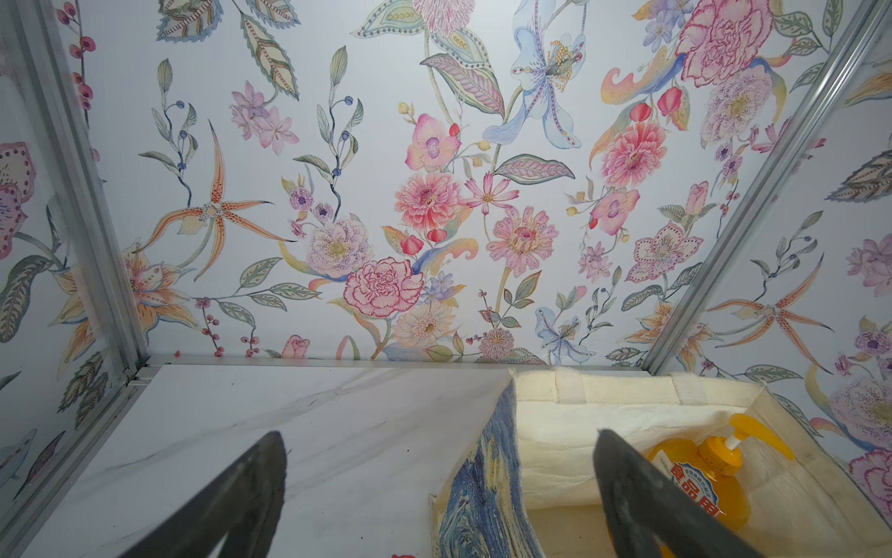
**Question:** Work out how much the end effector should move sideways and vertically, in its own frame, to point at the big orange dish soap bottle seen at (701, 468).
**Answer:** Right 299 mm, down 262 mm.

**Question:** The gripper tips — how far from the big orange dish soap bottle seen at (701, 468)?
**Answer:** ~430 mm.

